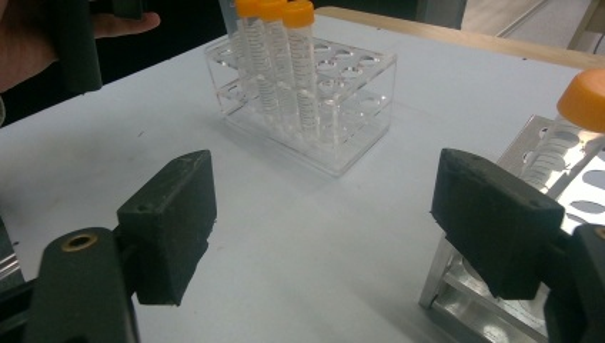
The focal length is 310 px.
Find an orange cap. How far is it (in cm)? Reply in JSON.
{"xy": [581, 105], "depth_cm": 9.6}
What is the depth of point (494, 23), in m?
2.15
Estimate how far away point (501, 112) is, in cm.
29.4
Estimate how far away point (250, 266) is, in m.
0.20
